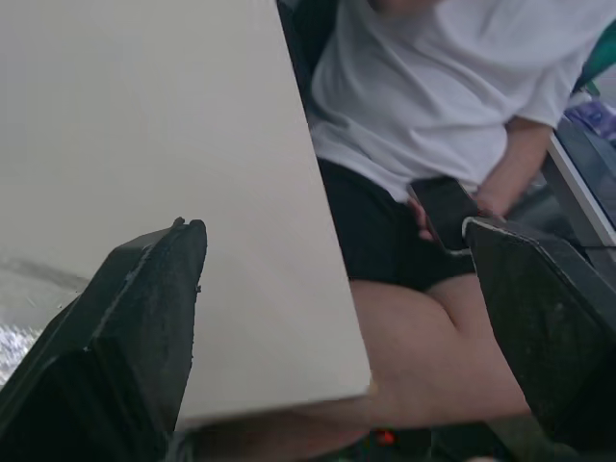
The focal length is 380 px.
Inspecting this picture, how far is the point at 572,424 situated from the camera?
0.211ft

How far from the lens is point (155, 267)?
0.225 feet

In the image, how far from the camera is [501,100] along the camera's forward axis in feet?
1.887

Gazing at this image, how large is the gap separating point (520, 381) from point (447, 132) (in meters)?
0.566

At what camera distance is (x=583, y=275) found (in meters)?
0.065

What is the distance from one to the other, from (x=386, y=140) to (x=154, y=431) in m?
0.581

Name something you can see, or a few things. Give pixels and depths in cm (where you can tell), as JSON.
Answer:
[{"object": "white shirt", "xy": [433, 86], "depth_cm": 55.7}, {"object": "phone", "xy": [444, 210]}]

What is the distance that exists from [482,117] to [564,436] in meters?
0.597

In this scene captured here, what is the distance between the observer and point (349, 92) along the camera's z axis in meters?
0.607

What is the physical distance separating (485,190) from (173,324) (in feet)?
2.180

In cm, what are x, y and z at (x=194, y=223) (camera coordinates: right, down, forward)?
(-3.0, -0.2, 10.0)

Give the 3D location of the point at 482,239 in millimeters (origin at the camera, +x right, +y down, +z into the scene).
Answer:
(44, 2, 94)

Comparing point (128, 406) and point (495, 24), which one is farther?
point (495, 24)

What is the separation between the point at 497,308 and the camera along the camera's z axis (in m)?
0.086

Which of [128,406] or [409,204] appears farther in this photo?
[409,204]

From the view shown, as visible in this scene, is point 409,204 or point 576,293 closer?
point 576,293

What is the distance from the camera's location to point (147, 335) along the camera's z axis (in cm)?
6.5

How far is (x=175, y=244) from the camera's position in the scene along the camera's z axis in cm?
7.8
